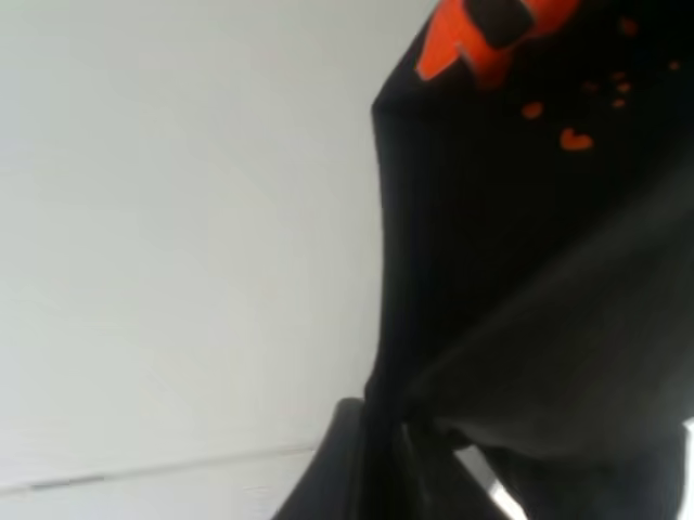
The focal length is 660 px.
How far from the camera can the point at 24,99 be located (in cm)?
26.9

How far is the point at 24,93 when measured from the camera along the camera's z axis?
0.268 meters

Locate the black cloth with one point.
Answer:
(521, 271)
